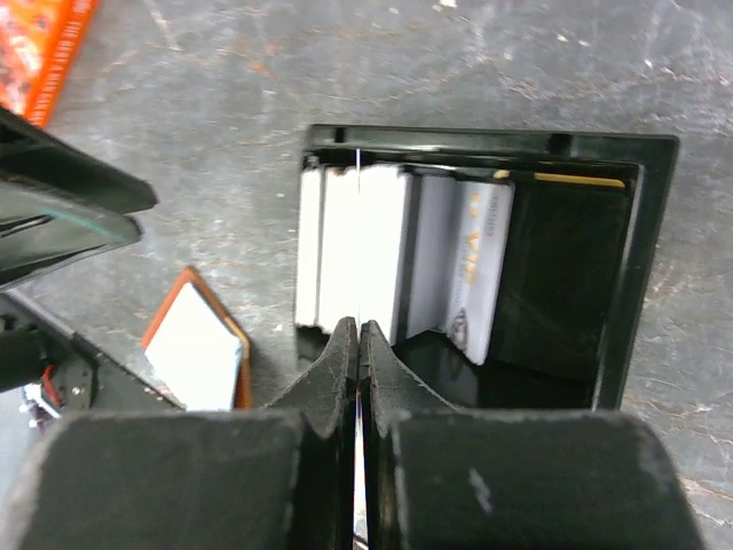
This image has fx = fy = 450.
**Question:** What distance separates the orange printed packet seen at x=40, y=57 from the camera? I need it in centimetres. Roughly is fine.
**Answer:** Looks like 38 cm.

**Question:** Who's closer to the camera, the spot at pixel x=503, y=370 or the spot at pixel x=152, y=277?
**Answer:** Should be the spot at pixel x=503, y=370.

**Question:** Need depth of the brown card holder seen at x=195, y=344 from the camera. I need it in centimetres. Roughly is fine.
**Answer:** Roughly 38 cm from the viewpoint.

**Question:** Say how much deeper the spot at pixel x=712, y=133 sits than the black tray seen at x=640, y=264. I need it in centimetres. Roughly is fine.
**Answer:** About 5 cm.

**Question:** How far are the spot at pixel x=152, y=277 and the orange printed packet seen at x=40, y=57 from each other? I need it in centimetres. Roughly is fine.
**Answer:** approx 21 cm

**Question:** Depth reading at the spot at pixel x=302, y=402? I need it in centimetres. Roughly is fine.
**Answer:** That's 8 cm.

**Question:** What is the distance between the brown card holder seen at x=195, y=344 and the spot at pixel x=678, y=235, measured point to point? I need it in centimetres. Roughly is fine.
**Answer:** It comes to 35 cm.

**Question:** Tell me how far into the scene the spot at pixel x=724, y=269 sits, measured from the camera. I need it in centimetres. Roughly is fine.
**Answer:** Depth: 20 cm.

